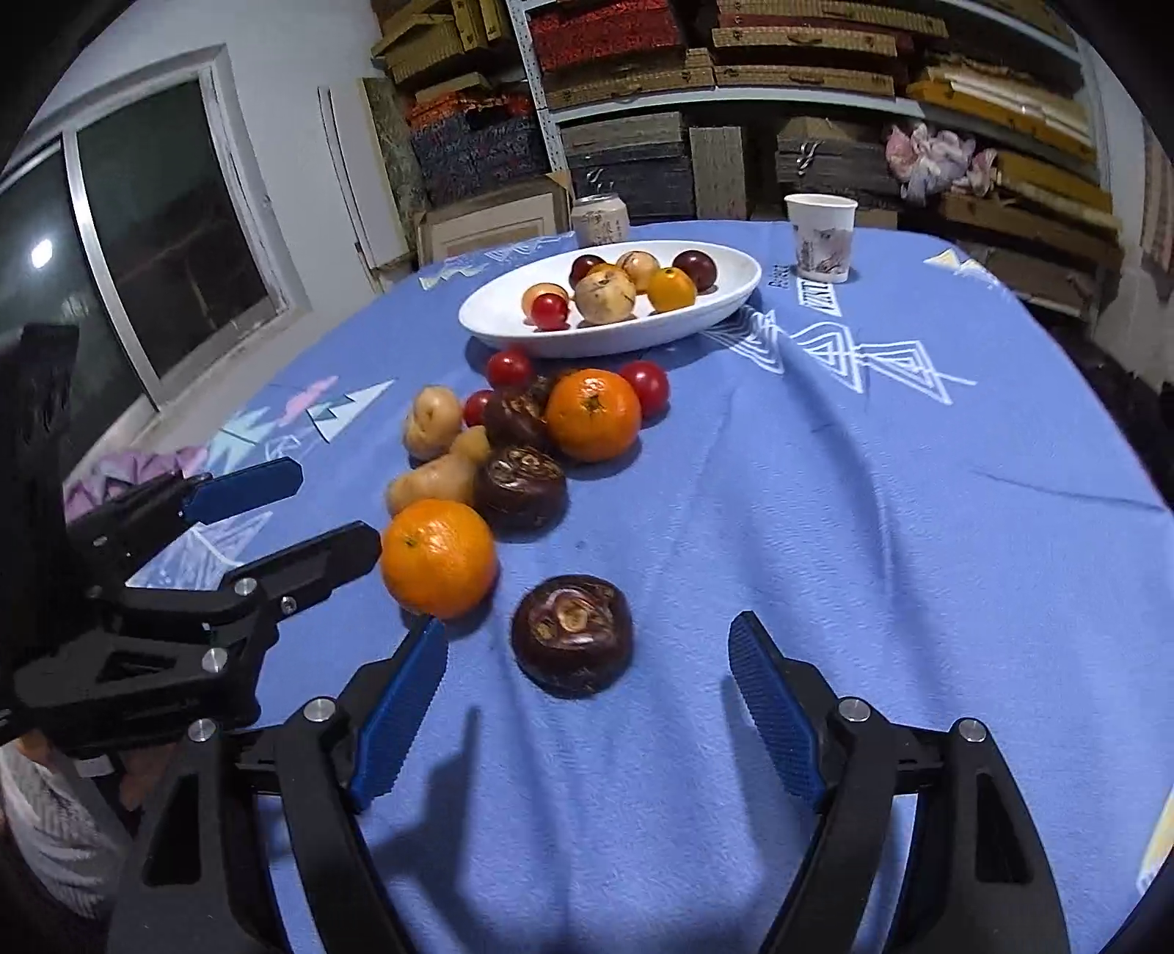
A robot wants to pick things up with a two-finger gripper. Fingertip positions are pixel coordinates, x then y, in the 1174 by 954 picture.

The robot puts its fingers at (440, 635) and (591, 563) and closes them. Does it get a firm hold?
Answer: No

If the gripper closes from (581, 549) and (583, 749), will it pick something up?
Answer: Yes

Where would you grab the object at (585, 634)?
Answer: [[492, 674], [659, 597]]

